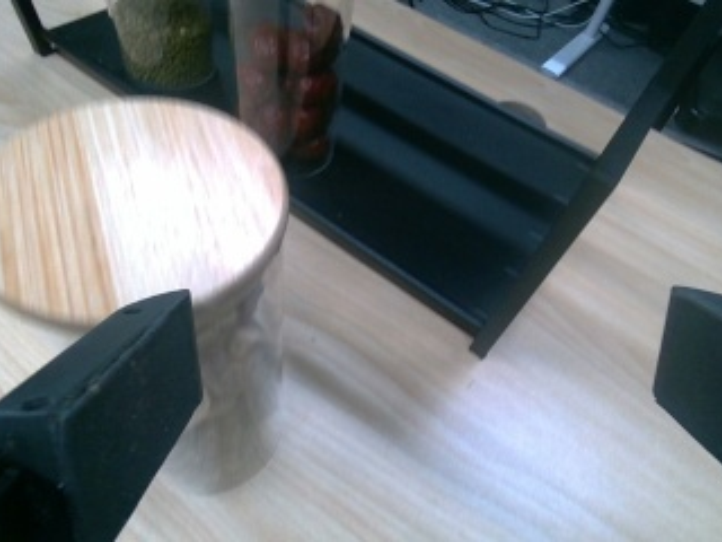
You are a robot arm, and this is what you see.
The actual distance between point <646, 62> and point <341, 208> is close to 86.5 in.
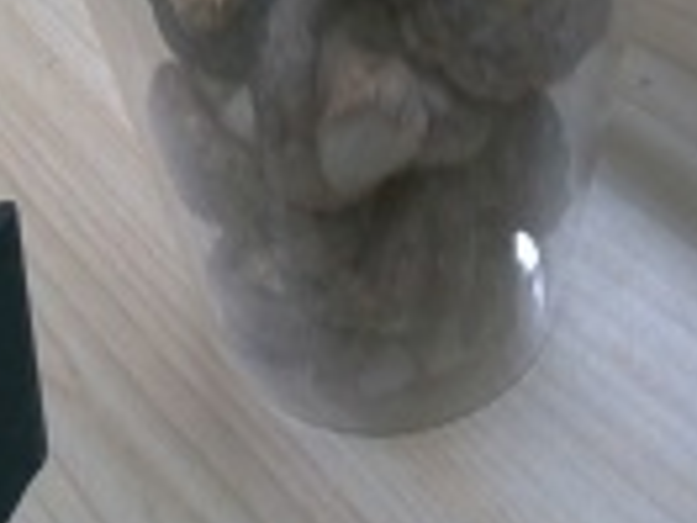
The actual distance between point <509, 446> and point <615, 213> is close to 1.8 in.
